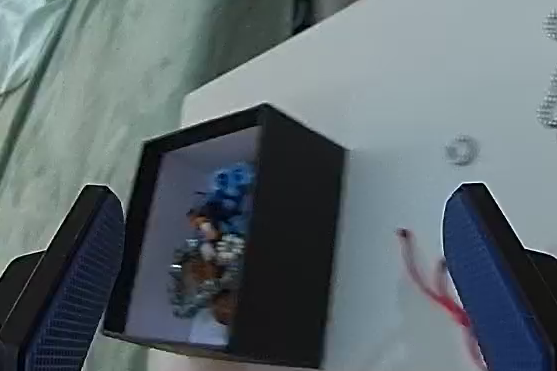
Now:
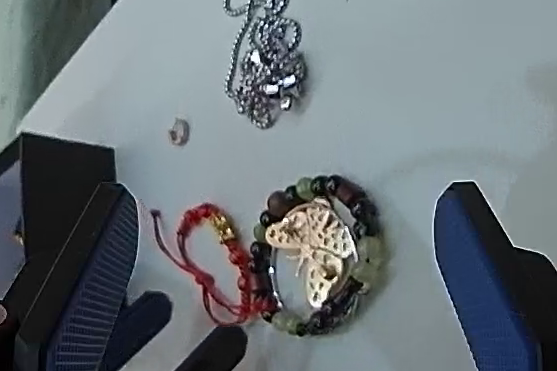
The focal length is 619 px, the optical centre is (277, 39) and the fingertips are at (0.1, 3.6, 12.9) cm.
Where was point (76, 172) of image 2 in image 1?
[307, 165]
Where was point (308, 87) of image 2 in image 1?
out of view
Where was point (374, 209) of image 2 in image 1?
out of view
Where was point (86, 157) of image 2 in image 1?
[319, 151]
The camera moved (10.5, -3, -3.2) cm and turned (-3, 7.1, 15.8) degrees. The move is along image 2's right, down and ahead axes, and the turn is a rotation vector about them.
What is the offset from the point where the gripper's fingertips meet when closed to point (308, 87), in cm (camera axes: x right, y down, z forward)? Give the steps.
Match in image 1: out of view, so can't triangulate
Depth by eye ≈ 24.1 cm
Right of the camera = (x - centre x) * depth / focal length = (308 - 277) * 24.1 / 619 = 1.2 cm
Down from the camera = (y - centre y) * depth / focal length = (87 - 39) * 24.1 / 619 = 1.9 cm
From the fingertips = (right, down, depth) - fingertips = (1.2, 1.9, 24.1) - (0.1, 3.6, 12.9) = (1.1, -1.7, 11.2) cm
Would closing now pinch that exact spot? no
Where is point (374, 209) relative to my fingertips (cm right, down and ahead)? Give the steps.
Match in image 1: out of view, so can't triangulate
Depth by eye ≈ 20.2 cm
Right of the camera ≈ 3.3 cm
Down from the camera ≈ 5.7 cm
From the fingertips = (right, down, depth) - fingertips = (3.3, 5.7, 20.2) - (0.1, 3.6, 12.9) = (3.2, 2.1, 7.3) cm
Would closing now pinch that exact spot? no
